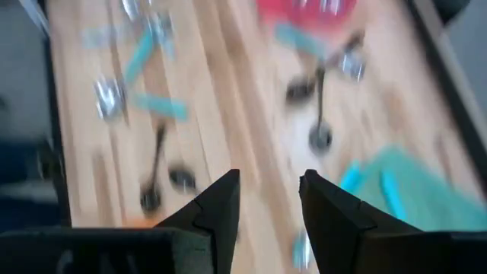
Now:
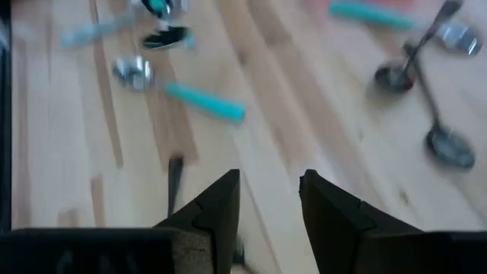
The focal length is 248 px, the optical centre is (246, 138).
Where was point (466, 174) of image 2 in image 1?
[327, 155]
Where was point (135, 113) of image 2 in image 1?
[137, 95]
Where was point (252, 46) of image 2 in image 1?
[218, 56]
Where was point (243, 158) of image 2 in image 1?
[202, 132]
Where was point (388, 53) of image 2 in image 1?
[305, 71]
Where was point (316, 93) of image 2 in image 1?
[253, 95]
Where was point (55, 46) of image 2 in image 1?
[82, 38]
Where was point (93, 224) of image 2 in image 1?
[112, 162]
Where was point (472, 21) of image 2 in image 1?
[363, 53]
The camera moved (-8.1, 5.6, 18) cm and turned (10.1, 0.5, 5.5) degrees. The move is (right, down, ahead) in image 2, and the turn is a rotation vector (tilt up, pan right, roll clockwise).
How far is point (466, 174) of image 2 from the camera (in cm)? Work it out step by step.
Match in image 1: (327, 155)
Lens distortion: small
Corrected for the turn = (327, 155) rotated by (-10.1, -0.5, -5.5) degrees = (330, 192)
Parallax in x = 330 - 466 = -136 px
Pixels from centre = 330 - 246 = 84 px
Depth = (focal length * move right - pixels from centre * move ahead) / parallax = (248 * (-8.1) - 84 * 18) / (-136) = (-2008.8 - 1512) / (-136) = -3520.8 / (-136) = 25.9 cm
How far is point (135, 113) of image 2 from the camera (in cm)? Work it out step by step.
Match in image 1: (137, 95)
Lens distortion: small
Corrected for the turn = (137, 95) rotated by (-10.1, -0.5, -5.5) degrees = (134, 150)
Parallax in y = 150 - 113 = 37 px
Pixels from centre = 150 - 138 = 12 px
Depth = (focal length * move down - pixels from centre * move ahead) / parallax = (248 * 5.6 - 12 * 18) / 37 = (1388.8 - 216) / 37 = 1172.8 / 37 = 31.7 cm
